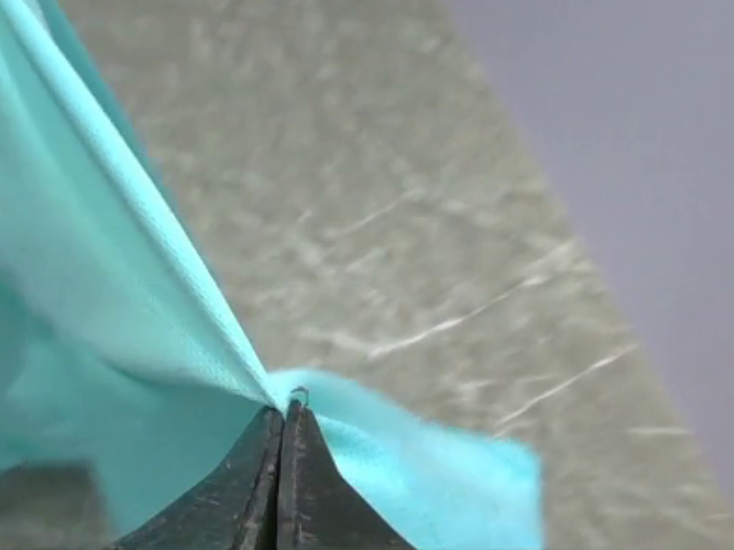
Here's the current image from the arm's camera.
- Where along the depth axis is pixel [132, 225], counting from the camera? Measure in centimeters. No need to be exact.
- 18cm.
- From this vantage point, how far off is pixel [334, 341]? Measure in centimeters. No need to be exact.
- 63cm.
- How far off is pixel [212, 259] from whoever took this picture? Measure in centimeters. No need to be exact.
- 63cm.
- Let me check the distance from pixel [249, 17] to pixel [334, 341]. Measure in centimeters. No need to be exact.
- 38cm.
- Tell me which of pixel [242, 373] and pixel [600, 397] is more distant from the lens.
- Pixel [600, 397].
- how far past pixel [339, 375] is pixel [249, 17], depth-wise
Measure in centimeters. No need to be exact.
- 18cm.
- If you measured straight from pixel [132, 225] to pixel [242, 373] with a ruler, what would you get? Measure in centimeters. No need to be exact.
- 5cm.
- So how far is pixel [339, 375] from pixel [212, 259]? Measure in centimeters. No need to be exact.
- 15cm.
